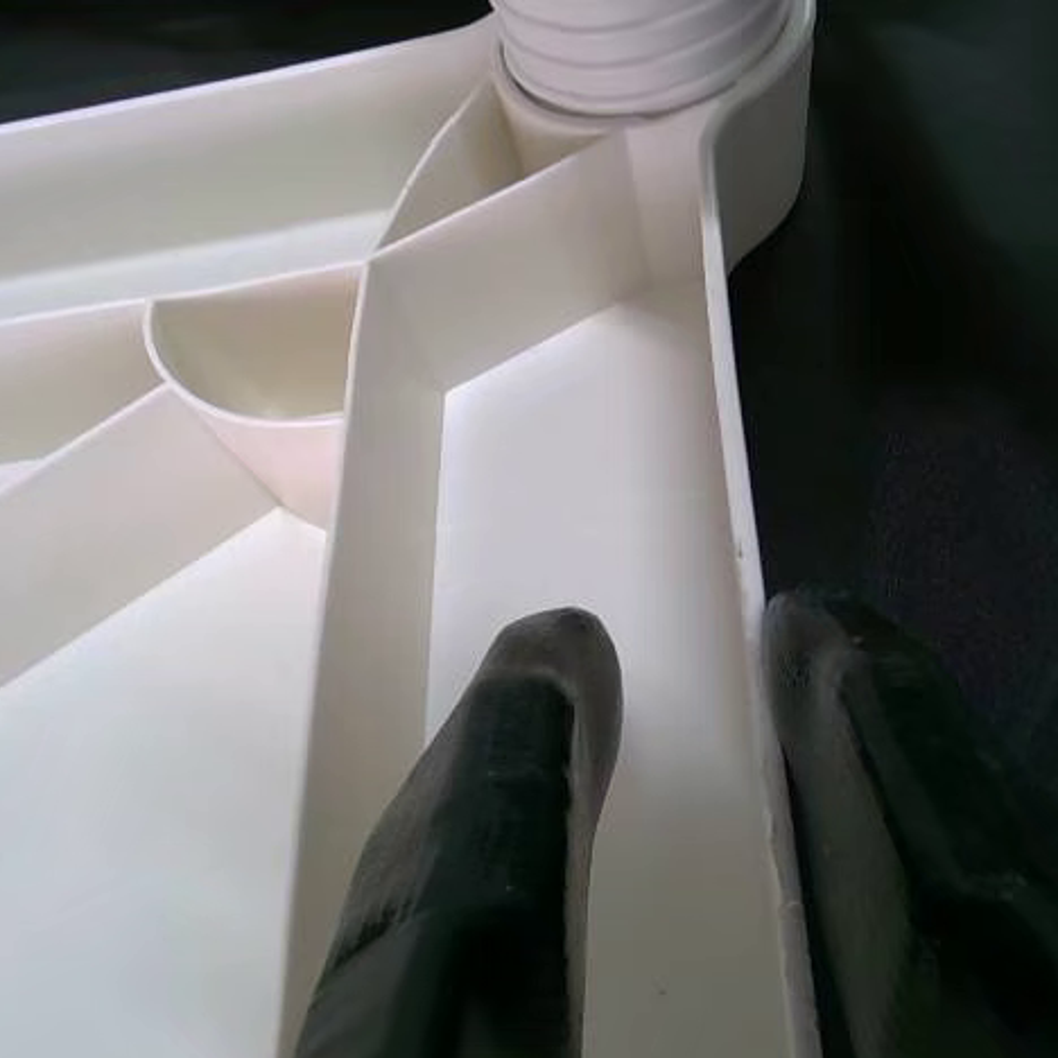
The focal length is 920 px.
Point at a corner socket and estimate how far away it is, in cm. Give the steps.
Pixel: (643, 46)
Opposite edges: (503, 59), (756, 59)
Apparent size = 756 - 503 = 253 px
Real size ≈ 4.3 cm
Distance from the camera = focal length · real size / apparent size = 920 · 4.3 / 253 = 15.6 cm
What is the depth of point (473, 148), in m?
0.168
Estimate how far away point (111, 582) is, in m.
0.166
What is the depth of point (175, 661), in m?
0.167
